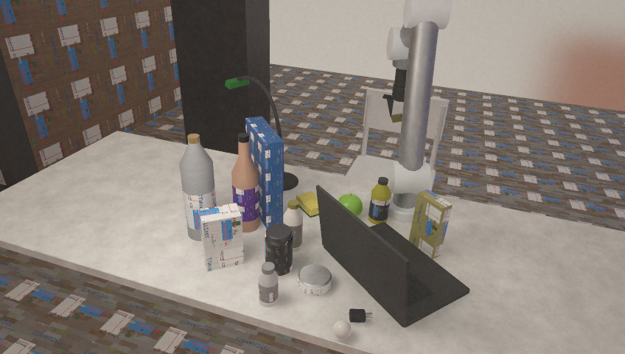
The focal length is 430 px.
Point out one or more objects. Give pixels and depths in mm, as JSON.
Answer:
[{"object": "box", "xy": [430, 223], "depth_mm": 1165}, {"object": "bottle", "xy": [196, 184], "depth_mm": 1135}, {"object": "charger", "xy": [359, 316], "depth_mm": 985}, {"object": "ball", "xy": [342, 330], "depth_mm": 930}]

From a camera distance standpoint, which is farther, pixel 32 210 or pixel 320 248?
pixel 32 210

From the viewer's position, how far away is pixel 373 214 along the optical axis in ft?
4.35

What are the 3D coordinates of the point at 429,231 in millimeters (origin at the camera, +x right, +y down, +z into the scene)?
(322, 149, 1175)

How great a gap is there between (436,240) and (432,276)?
10.3 cm

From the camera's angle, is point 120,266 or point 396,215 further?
point 396,215

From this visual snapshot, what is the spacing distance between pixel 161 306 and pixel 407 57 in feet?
5.06

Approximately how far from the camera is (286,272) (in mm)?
1114

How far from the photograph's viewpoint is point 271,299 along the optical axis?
1011 mm

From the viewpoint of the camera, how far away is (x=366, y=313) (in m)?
1.00

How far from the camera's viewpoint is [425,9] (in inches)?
45.93

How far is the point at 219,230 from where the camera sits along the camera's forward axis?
107.1 cm

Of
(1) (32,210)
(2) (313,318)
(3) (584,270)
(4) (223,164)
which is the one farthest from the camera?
(4) (223,164)

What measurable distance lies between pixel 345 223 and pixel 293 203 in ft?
0.58

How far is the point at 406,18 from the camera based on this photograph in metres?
1.22

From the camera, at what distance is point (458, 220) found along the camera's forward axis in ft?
4.52

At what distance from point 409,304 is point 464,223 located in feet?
1.46

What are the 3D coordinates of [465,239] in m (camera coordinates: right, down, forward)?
(0.463, 0.188, 1.291)
